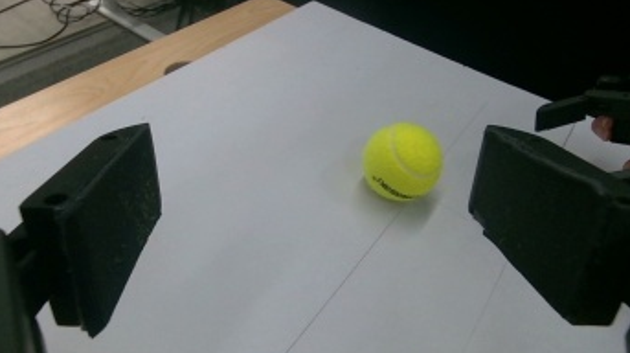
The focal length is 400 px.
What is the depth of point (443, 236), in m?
0.336
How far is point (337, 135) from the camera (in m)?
0.413
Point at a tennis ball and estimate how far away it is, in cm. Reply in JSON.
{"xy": [403, 151], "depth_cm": 31.4}
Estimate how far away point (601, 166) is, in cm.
41.1
